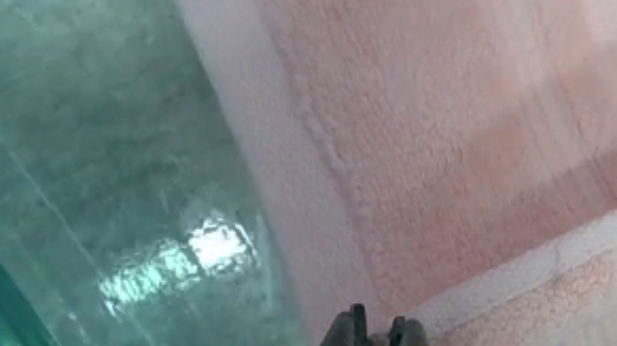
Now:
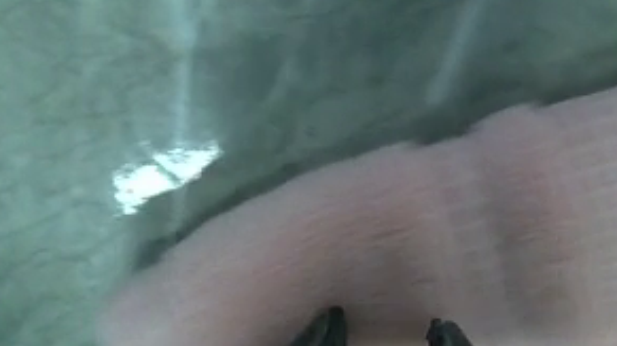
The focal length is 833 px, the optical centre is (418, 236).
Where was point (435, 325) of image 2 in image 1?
on the gripper
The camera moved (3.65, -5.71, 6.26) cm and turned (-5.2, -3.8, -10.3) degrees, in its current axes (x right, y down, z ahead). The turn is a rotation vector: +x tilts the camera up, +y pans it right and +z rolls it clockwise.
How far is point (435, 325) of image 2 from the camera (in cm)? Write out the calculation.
Match in image 1: it moves with the camera, so can't triangulate
Depth by eye: about 14.3 cm
